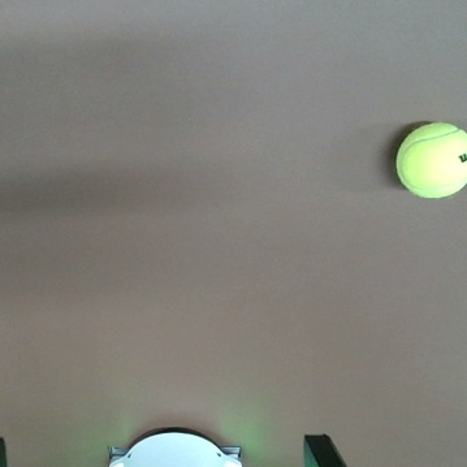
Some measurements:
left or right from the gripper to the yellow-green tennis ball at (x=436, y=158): right
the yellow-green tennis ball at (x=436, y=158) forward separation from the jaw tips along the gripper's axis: 12 inches
